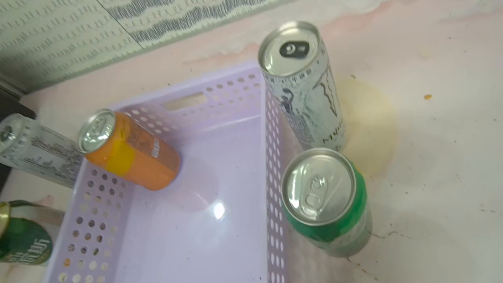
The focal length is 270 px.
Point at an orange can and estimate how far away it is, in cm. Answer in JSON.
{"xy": [117, 144], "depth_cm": 30.5}
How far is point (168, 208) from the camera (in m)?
0.37
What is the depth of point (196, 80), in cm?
34.4
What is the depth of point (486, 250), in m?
0.24
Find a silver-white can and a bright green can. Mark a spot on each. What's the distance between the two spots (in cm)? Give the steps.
Silver-white can: at (293, 59), depth ≈ 21.4 cm
Bright green can: at (18, 227), depth ≈ 30.3 cm
Difference in the image plane ≈ 34.0 cm
Depth difference = 30.3 − 21.4 = 8.9 cm
Distance = √(difference in the image plane² + depth difference²) = √(34.0² + 8.9²) = 35.1 cm
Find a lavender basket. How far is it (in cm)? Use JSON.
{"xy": [192, 240], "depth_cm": 34.0}
